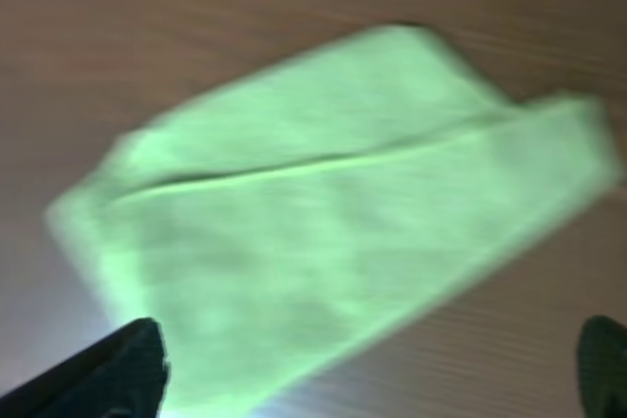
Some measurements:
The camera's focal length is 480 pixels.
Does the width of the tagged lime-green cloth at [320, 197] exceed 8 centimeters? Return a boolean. True
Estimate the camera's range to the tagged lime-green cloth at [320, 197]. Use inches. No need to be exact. 12
